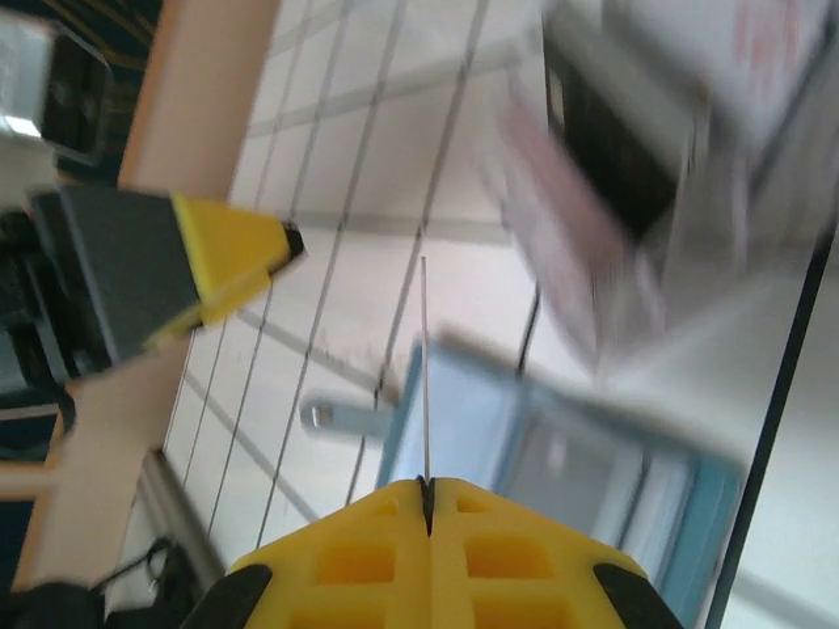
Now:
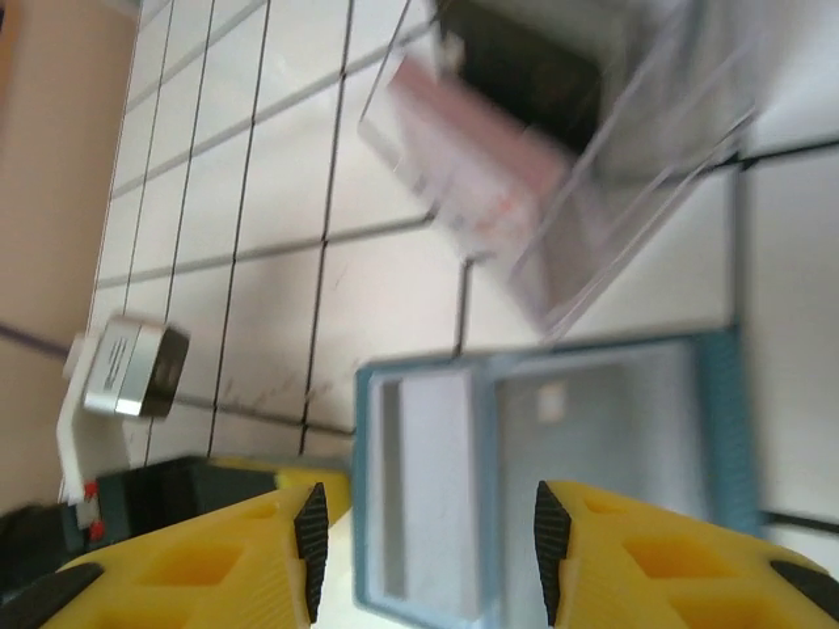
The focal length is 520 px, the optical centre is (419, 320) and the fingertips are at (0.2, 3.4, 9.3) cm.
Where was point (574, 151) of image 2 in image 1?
[635, 236]
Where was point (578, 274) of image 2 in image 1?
[628, 336]
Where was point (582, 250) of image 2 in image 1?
[635, 319]
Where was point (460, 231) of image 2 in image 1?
[533, 262]
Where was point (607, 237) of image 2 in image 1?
[663, 311]
